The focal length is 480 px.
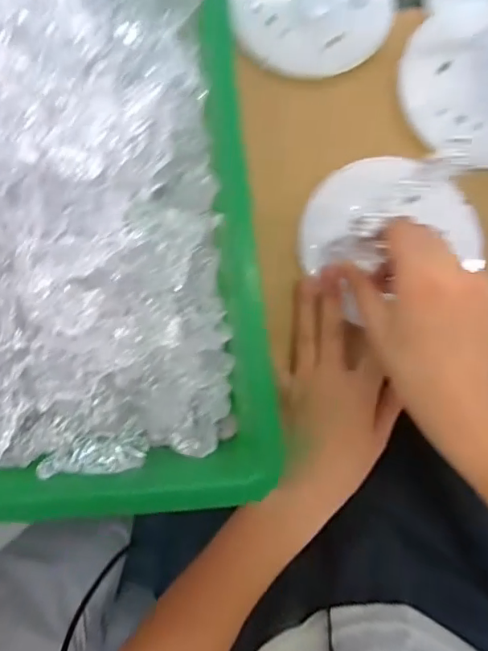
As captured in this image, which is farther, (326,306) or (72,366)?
(326,306)

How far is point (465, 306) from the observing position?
0.932 feet

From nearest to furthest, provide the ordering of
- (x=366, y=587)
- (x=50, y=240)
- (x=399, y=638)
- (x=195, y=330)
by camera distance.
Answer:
(x=50, y=240) < (x=195, y=330) < (x=399, y=638) < (x=366, y=587)

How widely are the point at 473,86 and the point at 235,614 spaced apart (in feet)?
1.404

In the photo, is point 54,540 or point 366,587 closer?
point 366,587

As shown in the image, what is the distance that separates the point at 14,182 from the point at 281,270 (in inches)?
8.25

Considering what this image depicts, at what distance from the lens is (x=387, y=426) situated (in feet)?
1.229

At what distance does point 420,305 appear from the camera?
29.0 cm

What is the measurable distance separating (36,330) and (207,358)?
0.112 m

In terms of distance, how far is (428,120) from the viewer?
0.387 metres

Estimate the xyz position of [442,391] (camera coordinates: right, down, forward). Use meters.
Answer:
(0.102, 0.031, 0.294)

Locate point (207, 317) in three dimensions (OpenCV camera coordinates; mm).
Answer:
(-27, -8, 318)

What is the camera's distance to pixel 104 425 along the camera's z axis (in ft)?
1.040

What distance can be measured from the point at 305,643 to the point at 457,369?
26.6 cm

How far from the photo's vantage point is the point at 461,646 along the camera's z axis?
1.504 feet

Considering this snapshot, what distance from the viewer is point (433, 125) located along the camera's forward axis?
1.271 ft

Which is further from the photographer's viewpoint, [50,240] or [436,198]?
[436,198]

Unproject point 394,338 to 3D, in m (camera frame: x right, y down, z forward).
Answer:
(0.081, 0.003, 0.301)

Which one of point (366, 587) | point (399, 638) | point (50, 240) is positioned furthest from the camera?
point (366, 587)

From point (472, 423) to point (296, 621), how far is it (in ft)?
0.820

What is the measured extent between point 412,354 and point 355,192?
0.472ft

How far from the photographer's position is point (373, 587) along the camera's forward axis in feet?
1.549

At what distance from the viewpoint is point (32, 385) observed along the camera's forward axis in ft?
0.936
